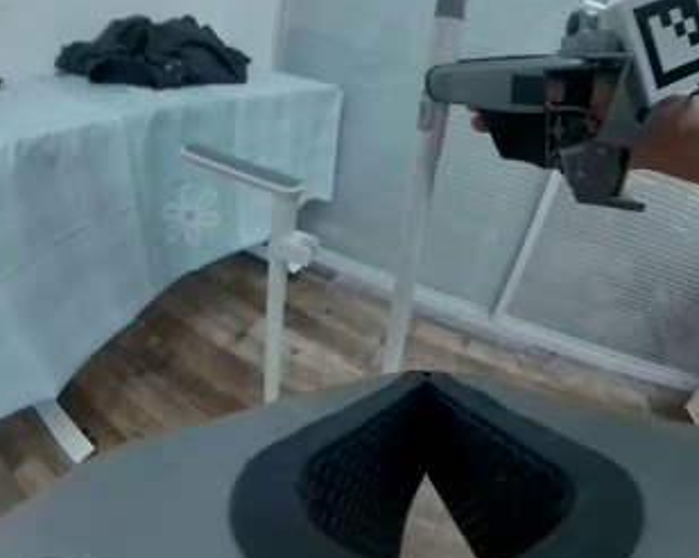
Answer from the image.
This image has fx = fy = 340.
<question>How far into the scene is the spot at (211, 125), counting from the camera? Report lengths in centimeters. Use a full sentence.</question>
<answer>In camera coordinates, the spot at (211, 125) has a depth of 69.4 cm.</answer>
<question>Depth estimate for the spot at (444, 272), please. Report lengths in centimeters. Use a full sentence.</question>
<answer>Relative to the camera, the spot at (444, 272) sits at a depth of 128.5 cm.</answer>
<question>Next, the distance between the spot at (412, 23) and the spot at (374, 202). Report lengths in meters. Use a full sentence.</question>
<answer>The real-world distance between the spot at (412, 23) and the spot at (374, 202) is approximately 0.644 m.</answer>
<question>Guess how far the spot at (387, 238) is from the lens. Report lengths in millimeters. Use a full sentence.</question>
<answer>The range from the camera to the spot at (387, 238) is 1320 mm.</answer>
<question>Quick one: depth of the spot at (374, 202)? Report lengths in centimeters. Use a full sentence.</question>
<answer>Relative to the camera, the spot at (374, 202) sits at a depth of 125.9 cm.</answer>
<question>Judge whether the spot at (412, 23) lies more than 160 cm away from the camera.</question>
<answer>nope</answer>
